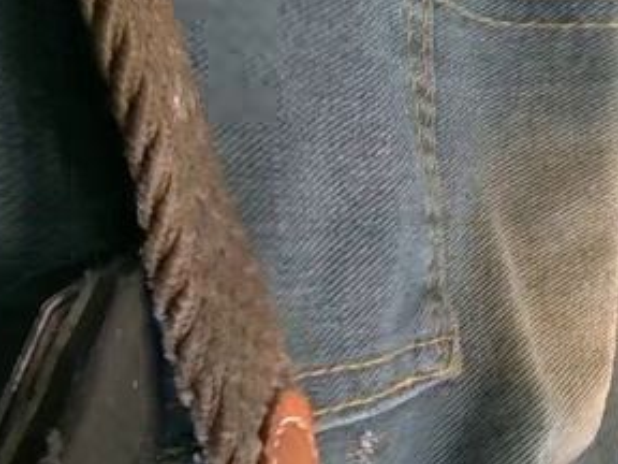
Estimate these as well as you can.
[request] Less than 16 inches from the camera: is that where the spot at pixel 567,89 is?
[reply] yes
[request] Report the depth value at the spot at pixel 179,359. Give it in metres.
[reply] roughly 0.088 metres
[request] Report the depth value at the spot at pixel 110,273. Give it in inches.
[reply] roughly 3.3 inches
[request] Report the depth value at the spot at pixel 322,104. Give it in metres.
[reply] roughly 0.129 metres
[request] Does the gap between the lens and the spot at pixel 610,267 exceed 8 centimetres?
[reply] yes
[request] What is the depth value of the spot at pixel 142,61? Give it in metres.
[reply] roughly 0.091 metres
